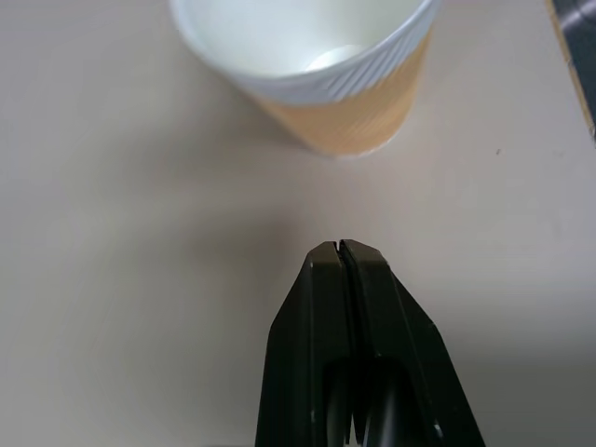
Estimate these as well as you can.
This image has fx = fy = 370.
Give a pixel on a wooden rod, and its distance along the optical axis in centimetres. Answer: not found
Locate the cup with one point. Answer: (316,74)
